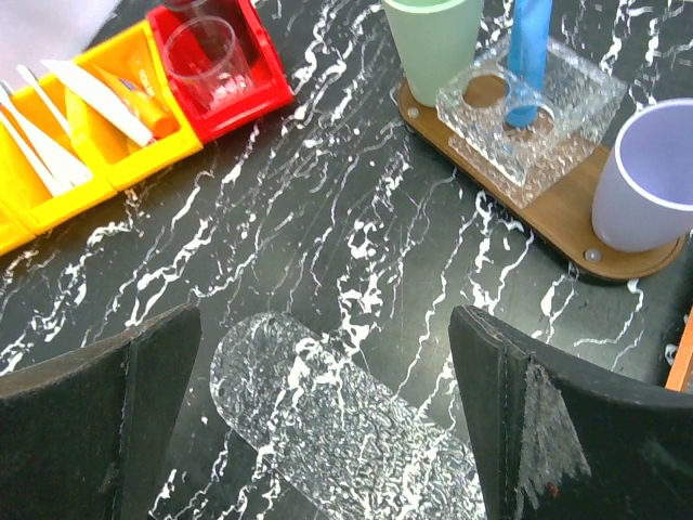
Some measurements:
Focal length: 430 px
If a scanner read the photo column by column starting from the right, which would it reach first: the green cup near (434, 31) or the lilac cup near (643, 199)?
The lilac cup
When a scanner sweeps this picture from top to bottom, does it reach the green cup near (434, 31) later than the lilac cup near (643, 199)?
No
Is the horizontal gap from the lilac cup near (643, 199) to the left edge bigger than half the image width?
Yes
